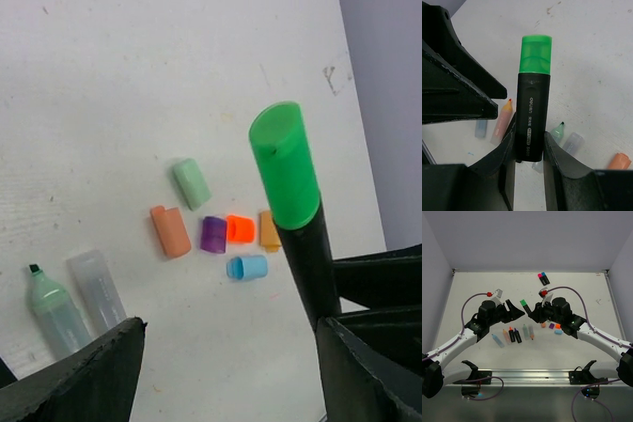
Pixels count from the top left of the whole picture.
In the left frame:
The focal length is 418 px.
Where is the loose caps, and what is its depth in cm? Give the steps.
Position in the image: (216, 232)
Endpoints: (213, 216), (213, 253)
Apparent size = 253 − 216 = 37 px
Physical size ≈ 3.5 cm
Depth = focal length × physical size / apparent size = 418 × 3.5 / 37 = 39.5 cm
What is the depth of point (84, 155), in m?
0.309
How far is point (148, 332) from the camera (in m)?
0.336
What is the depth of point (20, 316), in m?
0.263
